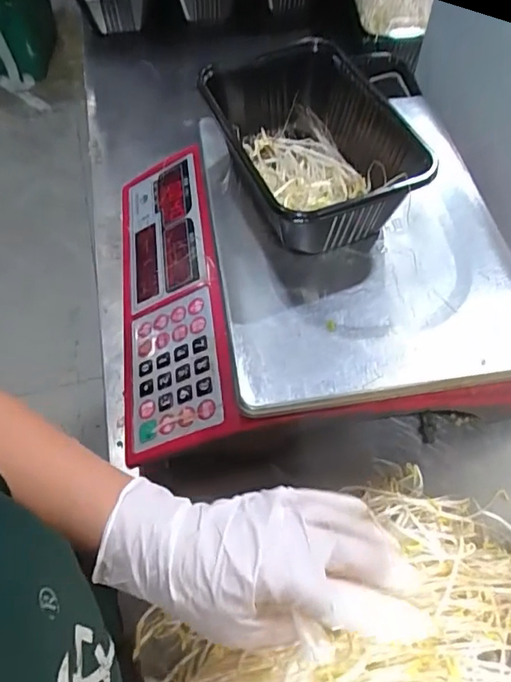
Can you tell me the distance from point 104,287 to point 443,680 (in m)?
0.425

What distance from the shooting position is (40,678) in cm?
19.3

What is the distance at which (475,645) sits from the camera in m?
0.356

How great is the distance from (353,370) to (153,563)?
0.168 m

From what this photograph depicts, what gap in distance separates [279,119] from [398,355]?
0.786ft

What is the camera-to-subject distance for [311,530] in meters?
0.307

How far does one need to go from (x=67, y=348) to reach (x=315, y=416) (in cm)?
131.3

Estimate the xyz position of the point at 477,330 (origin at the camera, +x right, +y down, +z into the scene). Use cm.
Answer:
(15.0, -0.7, 36.4)

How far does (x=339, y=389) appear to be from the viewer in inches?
13.72

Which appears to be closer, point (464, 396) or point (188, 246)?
point (464, 396)

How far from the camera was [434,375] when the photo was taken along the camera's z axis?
13.78 inches

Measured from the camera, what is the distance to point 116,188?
22.36 inches

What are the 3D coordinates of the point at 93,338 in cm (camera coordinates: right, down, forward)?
(-45.6, -0.7, 151.9)

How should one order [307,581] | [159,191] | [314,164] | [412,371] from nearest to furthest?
[307,581] < [412,371] < [314,164] < [159,191]

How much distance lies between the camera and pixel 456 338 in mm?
363

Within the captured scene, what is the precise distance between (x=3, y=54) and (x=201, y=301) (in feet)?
6.285

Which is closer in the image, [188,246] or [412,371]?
[412,371]

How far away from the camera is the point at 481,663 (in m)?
0.352

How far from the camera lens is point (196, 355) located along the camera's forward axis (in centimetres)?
40.5

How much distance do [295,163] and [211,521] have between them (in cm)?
28.2

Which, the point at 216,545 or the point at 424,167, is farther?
the point at 424,167

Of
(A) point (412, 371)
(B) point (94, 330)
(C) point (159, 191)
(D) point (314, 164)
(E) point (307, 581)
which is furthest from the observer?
(B) point (94, 330)

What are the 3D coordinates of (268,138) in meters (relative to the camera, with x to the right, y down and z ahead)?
(0.011, -0.170, 0.454)
